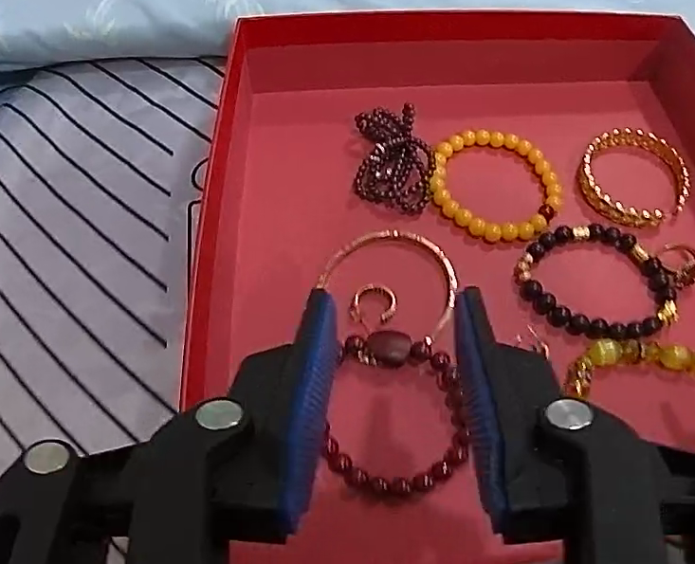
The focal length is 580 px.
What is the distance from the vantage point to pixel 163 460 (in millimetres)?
76

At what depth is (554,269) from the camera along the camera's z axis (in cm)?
23.6

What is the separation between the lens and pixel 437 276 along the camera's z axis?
0.237 m

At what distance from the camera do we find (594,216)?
0.249 meters

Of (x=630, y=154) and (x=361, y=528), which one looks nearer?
(x=361, y=528)

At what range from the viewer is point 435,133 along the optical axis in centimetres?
27.5

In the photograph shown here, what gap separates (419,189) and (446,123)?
45 mm

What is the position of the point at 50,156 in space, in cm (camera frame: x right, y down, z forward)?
(-15.9, -5.9, 27.7)

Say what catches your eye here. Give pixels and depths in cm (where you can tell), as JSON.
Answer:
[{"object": "yellow stone bracelet", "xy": [649, 367]}, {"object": "thin gold bangle", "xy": [403, 248]}, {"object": "dark bead coil", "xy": [389, 158], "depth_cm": 26.1}, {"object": "yellow bead bracelet", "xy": [493, 187]}, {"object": "red tray", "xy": [450, 54], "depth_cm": 27.5}, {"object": "black bead bracelet", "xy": [593, 286]}]

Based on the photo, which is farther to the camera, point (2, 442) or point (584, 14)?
point (584, 14)

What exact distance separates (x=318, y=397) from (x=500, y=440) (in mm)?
34

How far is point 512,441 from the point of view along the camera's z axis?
7.8cm

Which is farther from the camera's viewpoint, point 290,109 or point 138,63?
point 138,63

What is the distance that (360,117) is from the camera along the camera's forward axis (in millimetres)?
267

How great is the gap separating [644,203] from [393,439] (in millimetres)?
160

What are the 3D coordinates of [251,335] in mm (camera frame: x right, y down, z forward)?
(-37, 21, 226)

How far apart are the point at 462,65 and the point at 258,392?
238mm

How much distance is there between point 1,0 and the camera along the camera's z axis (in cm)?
29.3
